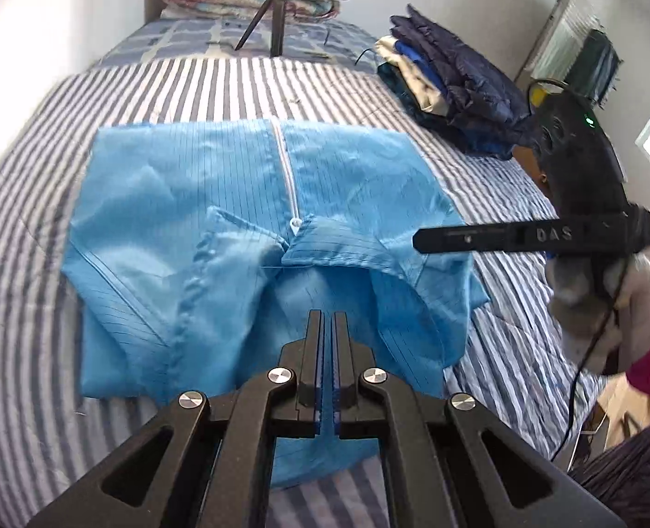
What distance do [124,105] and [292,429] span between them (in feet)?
1.509

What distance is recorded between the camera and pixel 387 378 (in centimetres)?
7.8

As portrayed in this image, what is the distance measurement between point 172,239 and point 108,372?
0.107m

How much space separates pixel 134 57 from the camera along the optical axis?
1.381 ft

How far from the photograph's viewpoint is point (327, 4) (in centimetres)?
79.3

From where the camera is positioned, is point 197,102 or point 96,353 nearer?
point 96,353

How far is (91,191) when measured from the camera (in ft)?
0.577

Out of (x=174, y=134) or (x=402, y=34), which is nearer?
(x=174, y=134)

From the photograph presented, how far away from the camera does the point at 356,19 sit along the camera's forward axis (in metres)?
1.188

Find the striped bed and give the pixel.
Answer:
[20,325]

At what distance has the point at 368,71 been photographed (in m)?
0.582

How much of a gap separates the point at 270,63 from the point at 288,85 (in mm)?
108

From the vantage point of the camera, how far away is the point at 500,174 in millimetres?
435

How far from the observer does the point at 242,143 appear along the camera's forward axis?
248 millimetres

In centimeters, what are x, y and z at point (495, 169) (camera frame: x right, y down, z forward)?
(31.6, -17.0, 43.8)

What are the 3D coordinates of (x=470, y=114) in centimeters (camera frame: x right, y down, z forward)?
(22.8, -23.0, 35.7)

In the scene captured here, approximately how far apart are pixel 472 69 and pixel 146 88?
542 millimetres

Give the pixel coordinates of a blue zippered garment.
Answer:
[251,233]

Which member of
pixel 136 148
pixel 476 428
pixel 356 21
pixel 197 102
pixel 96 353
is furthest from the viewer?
pixel 356 21
